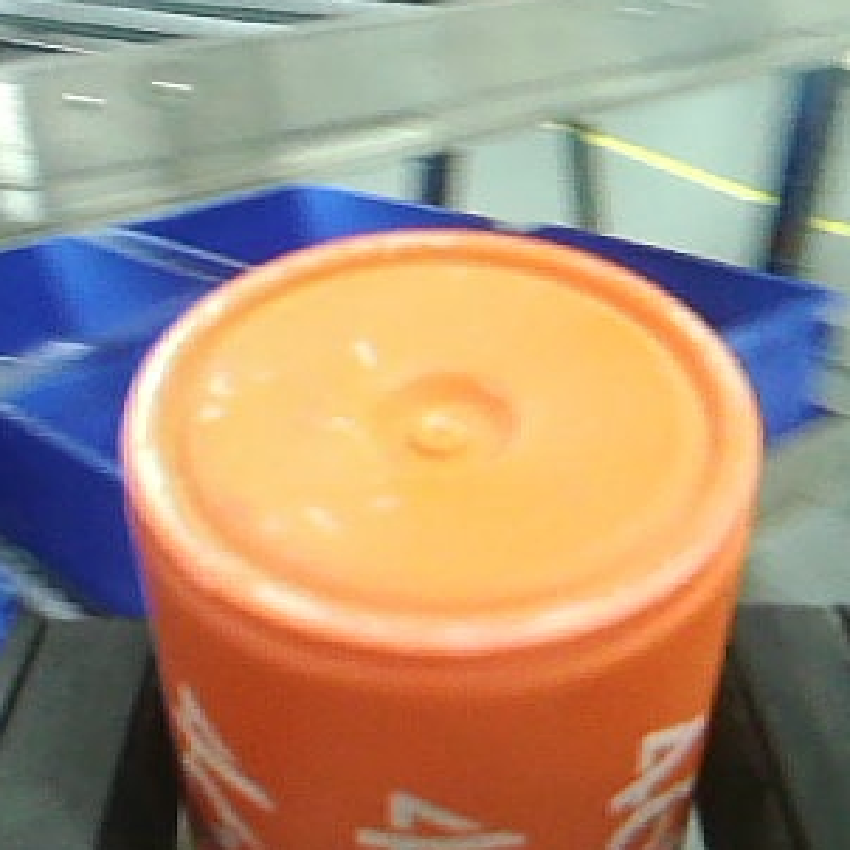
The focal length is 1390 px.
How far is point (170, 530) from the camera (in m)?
0.09
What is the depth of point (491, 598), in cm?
8.2
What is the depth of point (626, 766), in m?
0.09
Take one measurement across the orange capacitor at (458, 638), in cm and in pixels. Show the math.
Actual size ≈ 3.8 cm
Opposite edges: (156, 638), (727, 638)
Size in the image = 727 − 156 = 571 px
